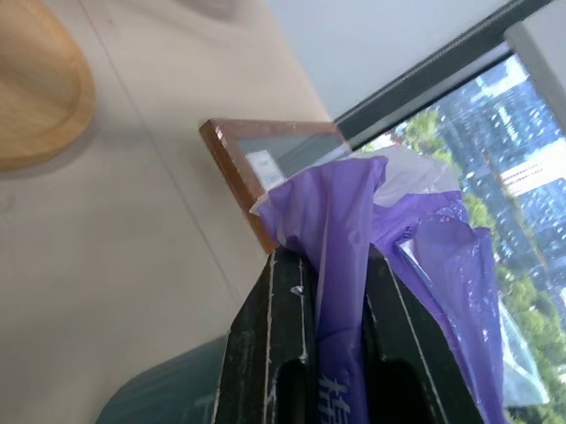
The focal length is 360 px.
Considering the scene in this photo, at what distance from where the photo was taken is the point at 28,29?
7.78 inches

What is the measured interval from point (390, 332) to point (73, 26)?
273 millimetres

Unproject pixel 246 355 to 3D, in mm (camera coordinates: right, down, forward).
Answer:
(-6, 24, 60)

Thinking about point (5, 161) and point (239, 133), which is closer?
point (5, 161)

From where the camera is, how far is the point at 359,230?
0.07 meters

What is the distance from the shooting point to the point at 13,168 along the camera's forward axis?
156mm

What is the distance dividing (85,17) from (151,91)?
6.4 cm

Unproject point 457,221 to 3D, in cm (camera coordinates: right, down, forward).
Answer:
(6.2, 0.3, 12.9)

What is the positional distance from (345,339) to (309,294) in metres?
0.01

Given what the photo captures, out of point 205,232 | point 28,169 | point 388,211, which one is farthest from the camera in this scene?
point 205,232

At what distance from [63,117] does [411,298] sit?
0.20 meters

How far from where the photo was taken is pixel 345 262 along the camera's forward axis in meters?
0.07

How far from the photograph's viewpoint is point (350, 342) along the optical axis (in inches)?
2.41

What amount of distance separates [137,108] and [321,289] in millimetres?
222

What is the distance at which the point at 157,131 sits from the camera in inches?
9.75

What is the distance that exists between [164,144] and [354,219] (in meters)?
0.21

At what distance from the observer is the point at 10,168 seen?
0.508ft

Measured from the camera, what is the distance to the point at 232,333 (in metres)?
0.07

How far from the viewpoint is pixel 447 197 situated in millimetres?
128

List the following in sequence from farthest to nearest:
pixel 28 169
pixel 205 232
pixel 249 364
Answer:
pixel 205 232 → pixel 28 169 → pixel 249 364

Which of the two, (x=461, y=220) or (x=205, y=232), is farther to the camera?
(x=205, y=232)

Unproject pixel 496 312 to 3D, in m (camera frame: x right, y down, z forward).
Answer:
(0.072, 0.034, 0.121)

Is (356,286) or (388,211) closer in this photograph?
(356,286)
